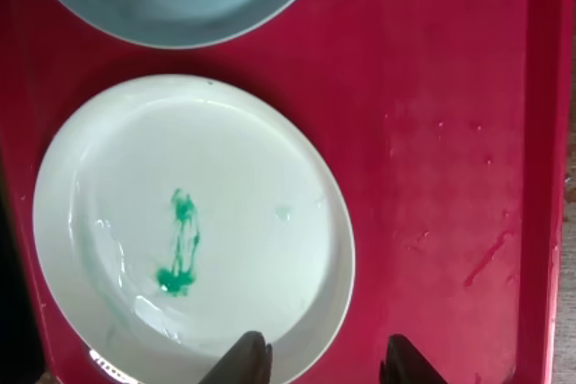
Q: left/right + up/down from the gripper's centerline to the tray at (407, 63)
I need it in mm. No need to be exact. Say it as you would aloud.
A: Forty-two millimetres right; thirty-five millimetres up.
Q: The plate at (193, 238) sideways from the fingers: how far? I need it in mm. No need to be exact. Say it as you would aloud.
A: Seventy-six millimetres left.
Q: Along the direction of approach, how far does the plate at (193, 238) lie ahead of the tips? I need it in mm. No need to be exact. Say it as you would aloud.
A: One hundred fifty-six millimetres.
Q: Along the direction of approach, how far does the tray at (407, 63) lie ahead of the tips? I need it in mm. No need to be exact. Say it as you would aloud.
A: One hundred sixty millimetres.
